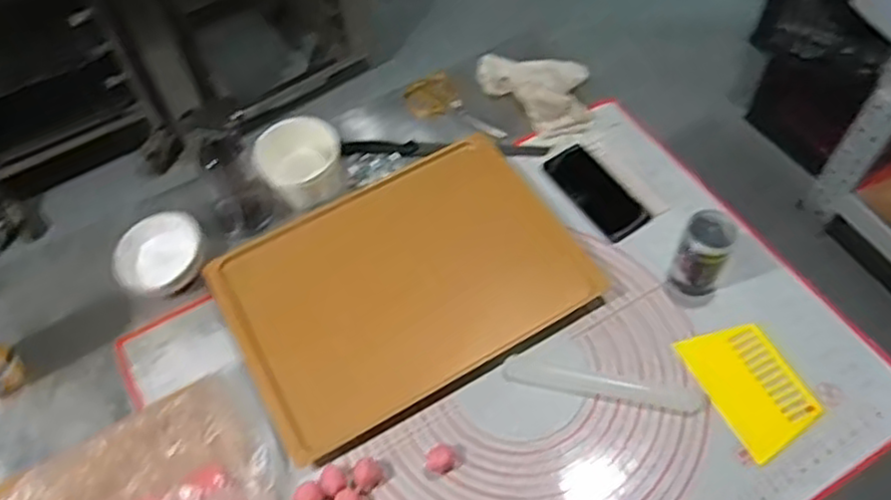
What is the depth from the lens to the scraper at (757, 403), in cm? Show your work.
Opposite edges: (682, 340), (772, 459)
True size across the line of sight ≈ 17.5 cm
Apparent size = sqrt((772 - 682)^2 + (459 - 340)^2) = 149 px
Focal length ≈ 710 px
Distance from the camera = focal length * true size / apparent size = 710 * 17.5 / 149 = 83.4 cm
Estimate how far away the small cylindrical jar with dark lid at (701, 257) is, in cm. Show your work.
Opposite edges: (720, 211), (681, 302)
True size across the line of sight ≈ 12.1 cm
Apparent size = sqrt((720 - 681)^2 + (302 - 211)^2) = 99 px
Distance from the camera = focal length * true size / apparent size = 710 * 12.1 / 99 = 86.8 cm
